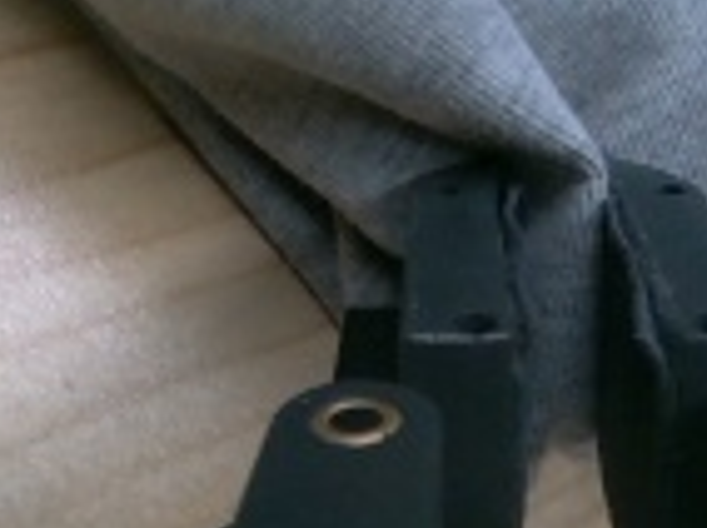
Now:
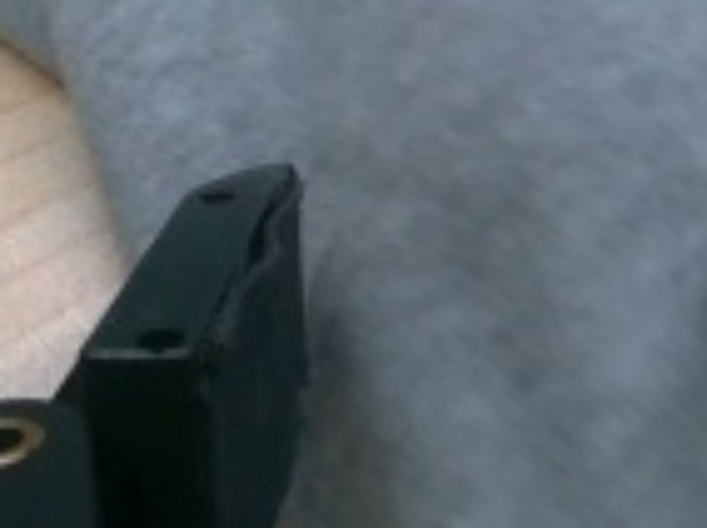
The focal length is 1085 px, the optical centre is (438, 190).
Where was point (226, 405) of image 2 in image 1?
on the gripper
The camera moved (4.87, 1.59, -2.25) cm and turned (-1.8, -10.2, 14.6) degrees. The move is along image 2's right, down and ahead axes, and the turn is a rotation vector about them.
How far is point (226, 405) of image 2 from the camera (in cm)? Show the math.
Match in image 1: it moves with the camera, so can't triangulate
Estimated depth ≈ 7.1 cm
